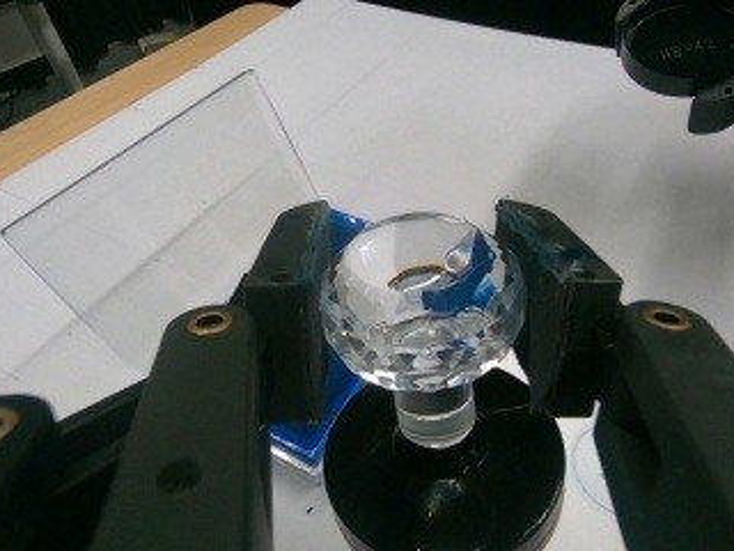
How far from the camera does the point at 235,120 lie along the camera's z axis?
0.816 ft

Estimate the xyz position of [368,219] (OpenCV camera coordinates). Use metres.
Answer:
(0.001, -0.035, 0.310)

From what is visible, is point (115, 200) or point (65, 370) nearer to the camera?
point (115, 200)

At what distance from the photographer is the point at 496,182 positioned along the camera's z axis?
0.33 meters

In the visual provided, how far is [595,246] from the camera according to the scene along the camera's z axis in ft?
0.94

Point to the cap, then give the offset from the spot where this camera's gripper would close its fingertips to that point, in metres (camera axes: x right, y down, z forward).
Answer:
(693, 40), offset (0.124, -0.092, 0.089)

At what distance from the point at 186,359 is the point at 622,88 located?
17.72 inches

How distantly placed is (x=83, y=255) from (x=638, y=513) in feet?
0.67

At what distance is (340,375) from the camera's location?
21.9cm

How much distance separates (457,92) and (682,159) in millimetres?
179

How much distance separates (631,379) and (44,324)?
283mm

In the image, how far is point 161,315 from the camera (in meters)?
0.23

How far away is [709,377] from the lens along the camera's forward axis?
6.3 cm

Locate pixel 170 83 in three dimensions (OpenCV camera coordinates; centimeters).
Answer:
(-16.9, -16.6, 43.7)

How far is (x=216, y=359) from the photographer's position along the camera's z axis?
0.231 feet

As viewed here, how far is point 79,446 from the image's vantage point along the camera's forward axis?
2.75 inches

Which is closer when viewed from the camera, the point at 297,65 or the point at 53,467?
the point at 53,467
